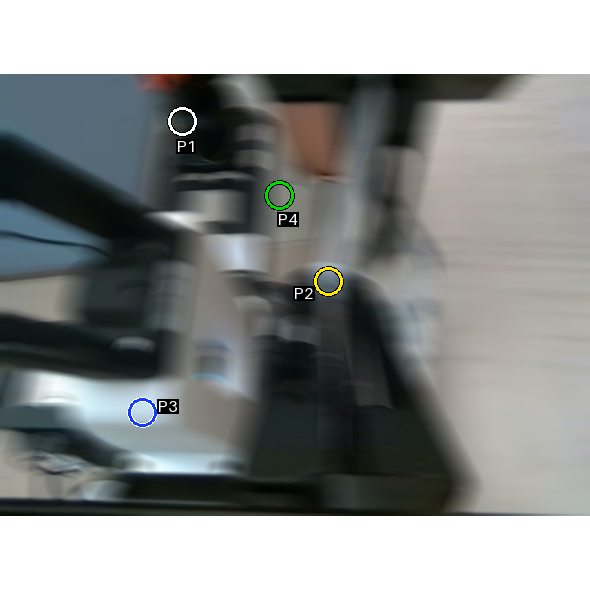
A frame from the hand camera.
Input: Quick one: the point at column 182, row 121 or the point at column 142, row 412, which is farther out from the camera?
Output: point at column 182, row 121
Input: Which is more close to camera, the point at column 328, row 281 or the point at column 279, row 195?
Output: point at column 328, row 281
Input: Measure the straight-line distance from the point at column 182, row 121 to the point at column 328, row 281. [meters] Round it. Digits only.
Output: 0.46
